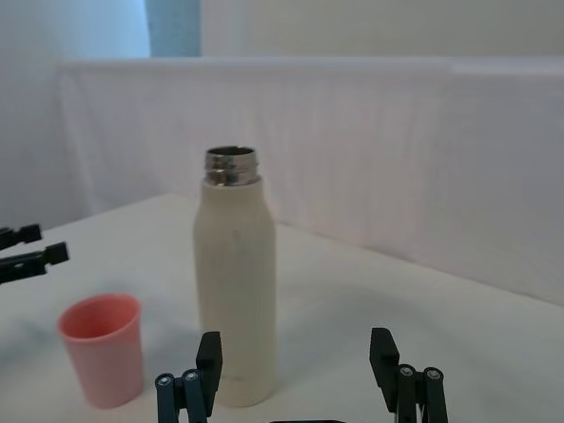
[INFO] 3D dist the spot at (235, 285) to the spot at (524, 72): 40.7 centimeters.
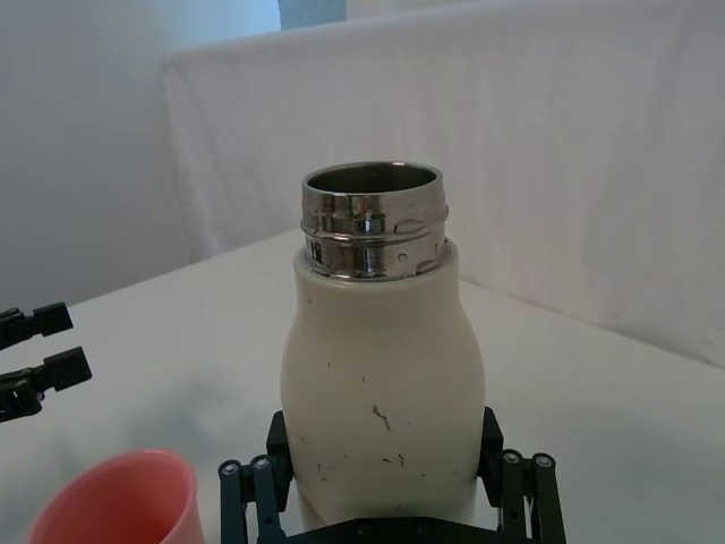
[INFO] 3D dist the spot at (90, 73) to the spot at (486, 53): 73.1 centimeters.
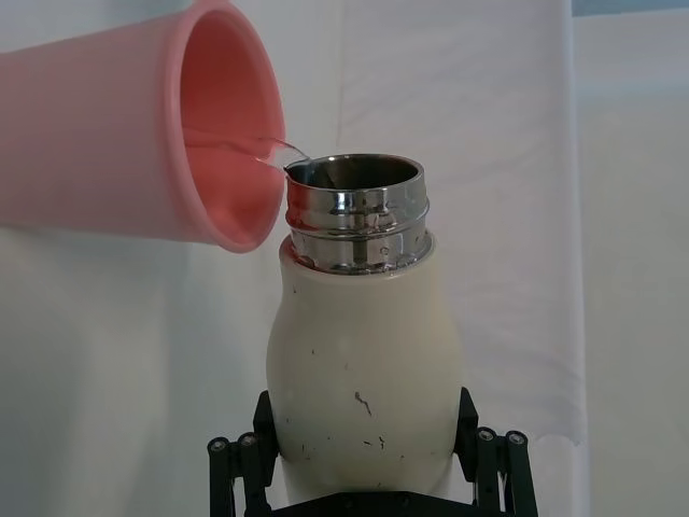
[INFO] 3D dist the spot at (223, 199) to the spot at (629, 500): 61.8 centimeters.
